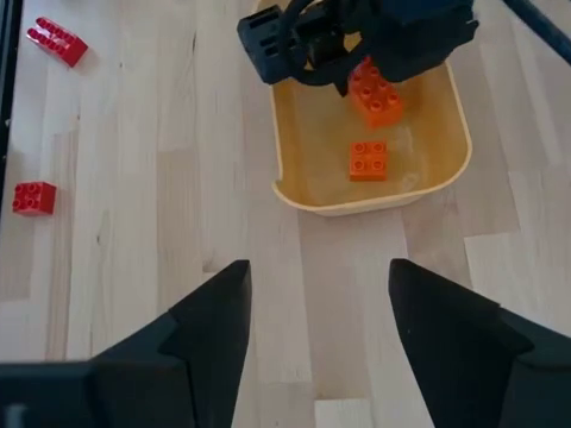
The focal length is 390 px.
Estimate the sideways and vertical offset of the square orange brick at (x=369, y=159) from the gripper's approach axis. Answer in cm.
5.9 right, 2.1 down
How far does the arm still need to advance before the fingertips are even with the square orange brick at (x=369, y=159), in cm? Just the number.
24.3
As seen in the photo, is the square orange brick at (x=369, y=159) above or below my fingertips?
above
